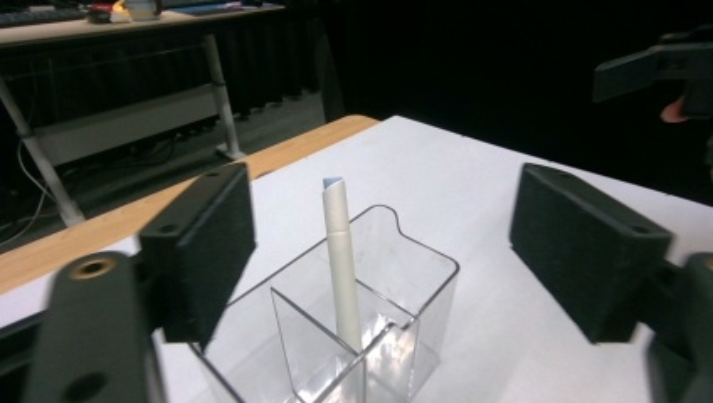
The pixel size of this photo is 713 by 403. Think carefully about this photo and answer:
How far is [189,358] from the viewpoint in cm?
25.2

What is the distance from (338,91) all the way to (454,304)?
1314 millimetres

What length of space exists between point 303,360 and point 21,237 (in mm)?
1844

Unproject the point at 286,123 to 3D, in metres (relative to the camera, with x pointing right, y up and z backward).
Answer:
(-0.443, 0.503, -2.370)

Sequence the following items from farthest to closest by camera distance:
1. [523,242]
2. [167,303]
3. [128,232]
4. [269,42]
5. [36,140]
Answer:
[269,42]
[36,140]
[128,232]
[523,242]
[167,303]

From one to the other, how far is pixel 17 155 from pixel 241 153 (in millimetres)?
896

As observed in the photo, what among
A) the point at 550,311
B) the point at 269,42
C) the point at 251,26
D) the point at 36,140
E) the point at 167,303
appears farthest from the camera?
the point at 269,42

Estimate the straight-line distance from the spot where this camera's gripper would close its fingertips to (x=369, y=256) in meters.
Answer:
0.126

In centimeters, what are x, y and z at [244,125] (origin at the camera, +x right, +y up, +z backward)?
(-71.3, 49.0, -235.6)

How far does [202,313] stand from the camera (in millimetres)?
81

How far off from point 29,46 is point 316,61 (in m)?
0.944

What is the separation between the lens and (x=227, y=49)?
214.1 centimetres

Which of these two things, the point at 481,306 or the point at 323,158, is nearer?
the point at 481,306

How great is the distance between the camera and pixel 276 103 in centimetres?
261.1

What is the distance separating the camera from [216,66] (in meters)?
1.660

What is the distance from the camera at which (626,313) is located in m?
0.079

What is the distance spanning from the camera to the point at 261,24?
1.180m

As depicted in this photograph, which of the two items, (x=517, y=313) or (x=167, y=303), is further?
(x=517, y=313)

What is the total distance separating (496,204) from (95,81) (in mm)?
1932

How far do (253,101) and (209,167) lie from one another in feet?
2.382

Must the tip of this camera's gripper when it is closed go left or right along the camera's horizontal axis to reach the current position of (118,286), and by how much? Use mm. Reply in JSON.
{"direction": "left", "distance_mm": 53}

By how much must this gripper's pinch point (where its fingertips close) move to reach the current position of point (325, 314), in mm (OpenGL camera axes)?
(-28, -62, -104)

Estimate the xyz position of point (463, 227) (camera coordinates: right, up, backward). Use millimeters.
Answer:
(108, -27, -364)

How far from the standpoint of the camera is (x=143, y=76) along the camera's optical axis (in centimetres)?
181.1

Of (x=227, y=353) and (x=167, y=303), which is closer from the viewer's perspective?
(x=167, y=303)

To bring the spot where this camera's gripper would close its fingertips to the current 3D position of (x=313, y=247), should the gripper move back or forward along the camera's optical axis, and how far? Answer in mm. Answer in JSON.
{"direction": "forward", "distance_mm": 83}

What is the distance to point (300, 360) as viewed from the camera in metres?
0.198
